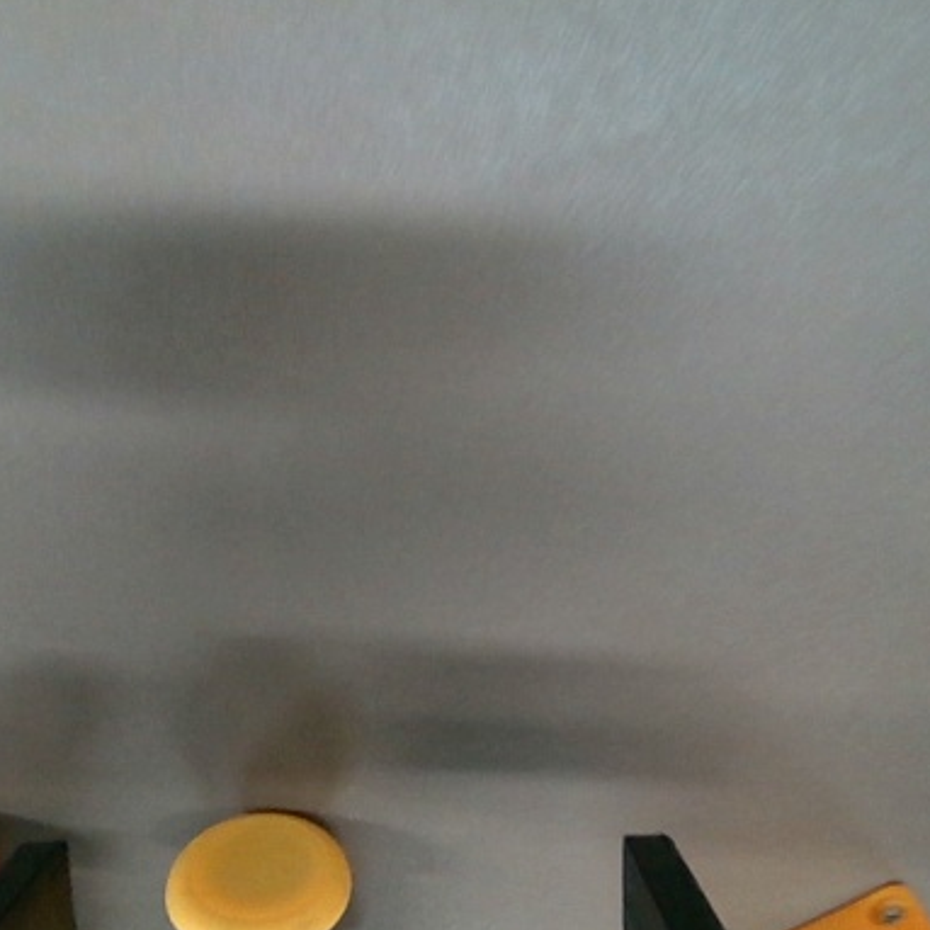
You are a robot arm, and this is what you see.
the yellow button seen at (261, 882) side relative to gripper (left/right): left
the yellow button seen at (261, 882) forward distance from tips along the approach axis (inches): 1.2
